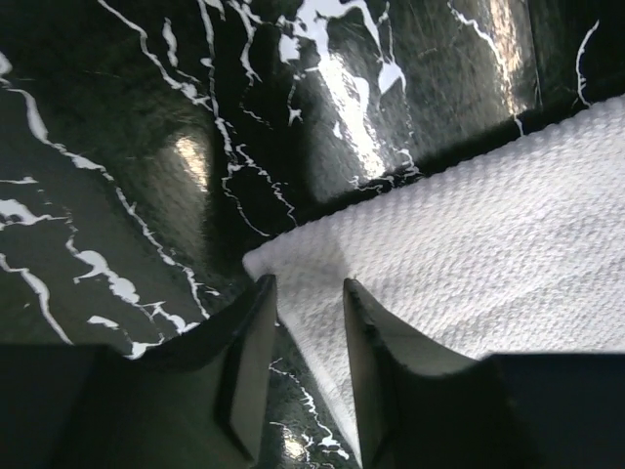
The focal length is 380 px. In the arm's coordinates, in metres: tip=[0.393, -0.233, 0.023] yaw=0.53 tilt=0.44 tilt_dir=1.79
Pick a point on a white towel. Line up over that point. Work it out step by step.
White towel: at (495, 254)
Going straight down, the gripper lands at: (307, 282)
Offset right in the picture ≈ 0.078 m
Offset up in the picture ≈ 0.010 m
Picture right, in the arm's axes = (cos(yaw), sin(yaw)) = (cos(0.53), sin(0.53)) = (0.863, 0.506)
Picture up, in the arm's axes = (-sin(yaw), cos(yaw)) = (-0.506, 0.863)
Move = offset right × picture right + offset up × picture up = 0.078 × (0.863, 0.506) + 0.010 × (-0.506, 0.863) = (0.062, 0.048) m
New position = tip + move = (0.393, -0.233) + (0.062, 0.048) = (0.455, -0.185) m
Length of the move = √(0.062² + 0.048²) = 0.078 m
Lined up already (within 0.02 m)? 0.078 ≥ 0.02, so no
